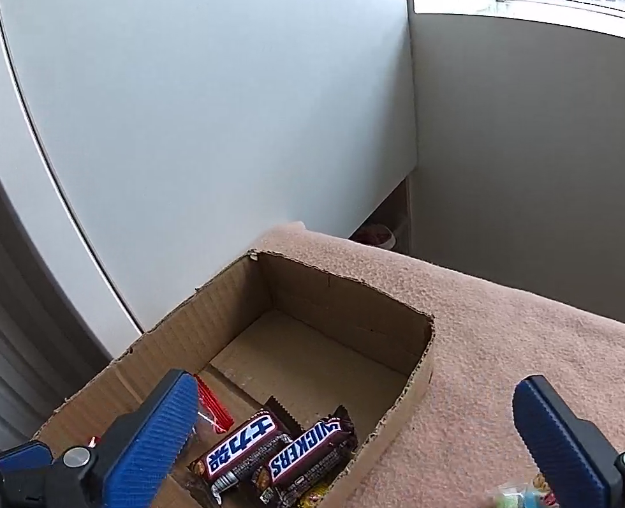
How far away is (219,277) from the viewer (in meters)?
0.294

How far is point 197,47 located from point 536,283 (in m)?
0.764

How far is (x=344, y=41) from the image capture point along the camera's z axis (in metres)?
0.480

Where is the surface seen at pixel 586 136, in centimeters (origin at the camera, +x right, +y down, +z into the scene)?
(45.1, -20.2, 51.9)

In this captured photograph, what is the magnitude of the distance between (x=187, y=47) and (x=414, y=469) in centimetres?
37.3

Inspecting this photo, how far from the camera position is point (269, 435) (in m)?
0.224

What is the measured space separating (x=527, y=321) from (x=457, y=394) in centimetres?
8.9

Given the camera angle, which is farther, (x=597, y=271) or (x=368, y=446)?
(x=597, y=271)

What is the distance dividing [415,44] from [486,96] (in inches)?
6.25

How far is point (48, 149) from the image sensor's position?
0.233m

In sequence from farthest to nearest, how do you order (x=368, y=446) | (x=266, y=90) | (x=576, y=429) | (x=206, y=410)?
1. (x=266, y=90)
2. (x=206, y=410)
3. (x=368, y=446)
4. (x=576, y=429)

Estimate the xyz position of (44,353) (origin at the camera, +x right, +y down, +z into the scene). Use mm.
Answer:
(-318, 112, 372)

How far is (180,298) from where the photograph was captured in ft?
1.232

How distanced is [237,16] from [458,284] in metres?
0.332

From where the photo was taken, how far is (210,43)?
0.322 m

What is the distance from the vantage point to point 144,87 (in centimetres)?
28.5

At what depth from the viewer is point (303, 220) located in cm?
51.7

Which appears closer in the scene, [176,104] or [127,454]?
[127,454]

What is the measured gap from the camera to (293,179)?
0.478 metres

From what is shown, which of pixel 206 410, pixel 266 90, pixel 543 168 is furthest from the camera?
pixel 543 168

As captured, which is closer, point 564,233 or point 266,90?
point 266,90

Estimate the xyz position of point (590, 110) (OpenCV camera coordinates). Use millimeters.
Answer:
(445, -241, 489)

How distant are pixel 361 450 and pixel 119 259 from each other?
0.253 m
